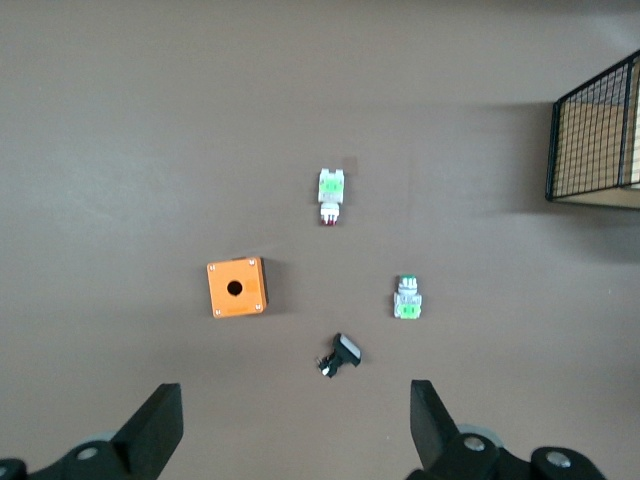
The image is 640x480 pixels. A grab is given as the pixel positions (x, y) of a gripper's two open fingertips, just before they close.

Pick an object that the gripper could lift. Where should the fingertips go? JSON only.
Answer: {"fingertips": [[325, 340], [359, 369]]}

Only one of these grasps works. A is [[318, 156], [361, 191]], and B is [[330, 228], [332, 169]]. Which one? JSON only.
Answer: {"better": "B", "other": "slips"}

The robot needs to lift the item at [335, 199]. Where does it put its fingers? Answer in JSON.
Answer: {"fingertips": [[312, 198], [348, 199]]}

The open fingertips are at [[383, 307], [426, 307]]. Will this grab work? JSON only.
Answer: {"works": true}

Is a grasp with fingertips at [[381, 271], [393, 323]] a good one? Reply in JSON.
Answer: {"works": false, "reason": "slips"}

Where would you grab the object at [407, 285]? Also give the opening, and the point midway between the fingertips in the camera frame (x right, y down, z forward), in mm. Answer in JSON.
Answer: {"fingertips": [[386, 294], [424, 296]], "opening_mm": 59, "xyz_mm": [128, 79, 599]}

